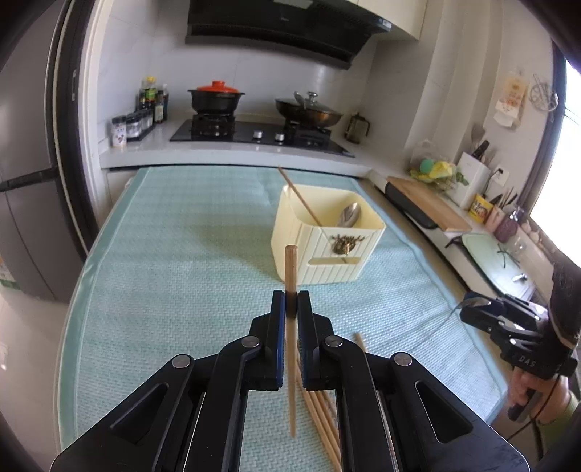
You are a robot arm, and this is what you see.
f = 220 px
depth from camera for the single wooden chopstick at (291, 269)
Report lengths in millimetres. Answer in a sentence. The single wooden chopstick at (291, 269) lies at roughly 139 millimetres from the camera.
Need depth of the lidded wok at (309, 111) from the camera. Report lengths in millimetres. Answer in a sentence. The camera sees the lidded wok at (309, 111) at a depth of 789 millimetres.
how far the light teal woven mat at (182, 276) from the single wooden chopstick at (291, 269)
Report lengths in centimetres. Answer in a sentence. Measured in 3D, the distance from the light teal woven mat at (182, 276) to the single wooden chopstick at (291, 269) is 26.3 centimetres.
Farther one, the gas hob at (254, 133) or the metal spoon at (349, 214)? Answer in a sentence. When the gas hob at (254, 133) and the metal spoon at (349, 214) are compared by camera distance, the farther is the gas hob.
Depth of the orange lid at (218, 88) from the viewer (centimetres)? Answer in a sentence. The camera is separated from the orange lid at (218, 88) by 70.6 centimetres.
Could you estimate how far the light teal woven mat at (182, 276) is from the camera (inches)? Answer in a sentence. The distance from the camera to the light teal woven mat at (182, 276) is 13.1 inches.
